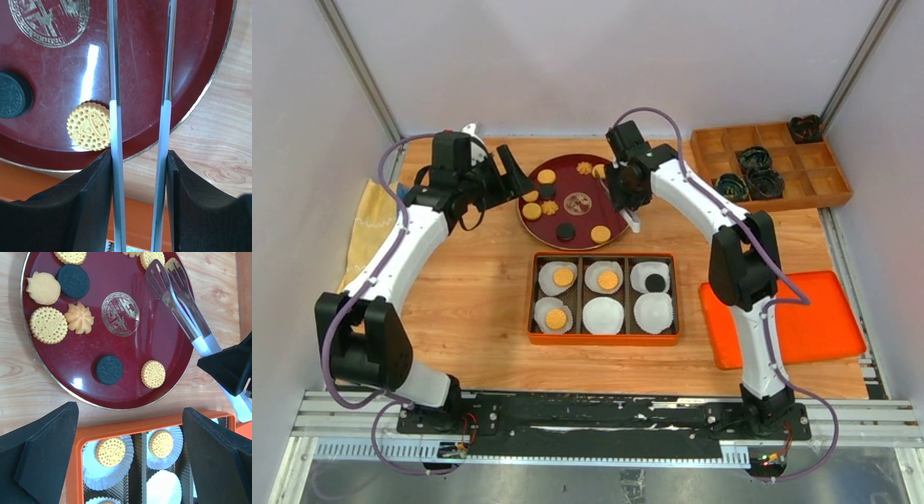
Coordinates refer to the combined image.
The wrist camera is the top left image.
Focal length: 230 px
The golden cookie near (x=88, y=126) lies roughly 87 mm from the fingertips.
